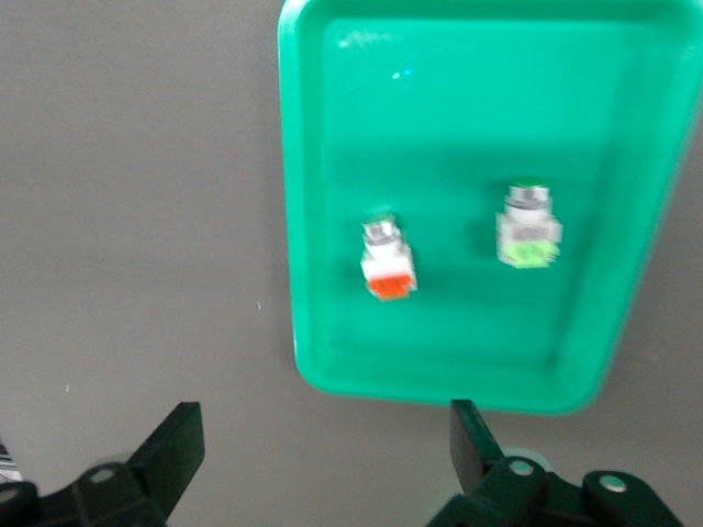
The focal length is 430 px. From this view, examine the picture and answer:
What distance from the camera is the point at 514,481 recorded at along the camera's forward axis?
0.326 ft

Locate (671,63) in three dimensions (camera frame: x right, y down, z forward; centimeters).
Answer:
(19.4, -12.6, 25.9)

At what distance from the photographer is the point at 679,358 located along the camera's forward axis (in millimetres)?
370

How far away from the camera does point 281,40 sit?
0.27 m

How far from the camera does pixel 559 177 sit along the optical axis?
31.5 centimetres

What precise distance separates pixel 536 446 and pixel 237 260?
352 mm

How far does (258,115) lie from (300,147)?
51mm

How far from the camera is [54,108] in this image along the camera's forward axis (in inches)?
13.27

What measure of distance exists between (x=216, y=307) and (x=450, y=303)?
0.22 metres

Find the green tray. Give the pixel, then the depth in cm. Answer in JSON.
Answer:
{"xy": [292, 217], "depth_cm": 32.4}

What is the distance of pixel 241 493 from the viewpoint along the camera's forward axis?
1.730 ft

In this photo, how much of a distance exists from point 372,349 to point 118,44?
0.32 meters

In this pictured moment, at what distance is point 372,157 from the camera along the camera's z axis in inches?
12.80

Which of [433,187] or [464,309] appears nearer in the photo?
[433,187]

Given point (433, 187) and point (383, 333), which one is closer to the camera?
point (433, 187)

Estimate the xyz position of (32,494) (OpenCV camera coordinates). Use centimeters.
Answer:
(-7.5, 5.3, 9.8)

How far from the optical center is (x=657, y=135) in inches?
10.70

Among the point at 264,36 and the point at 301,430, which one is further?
the point at 301,430
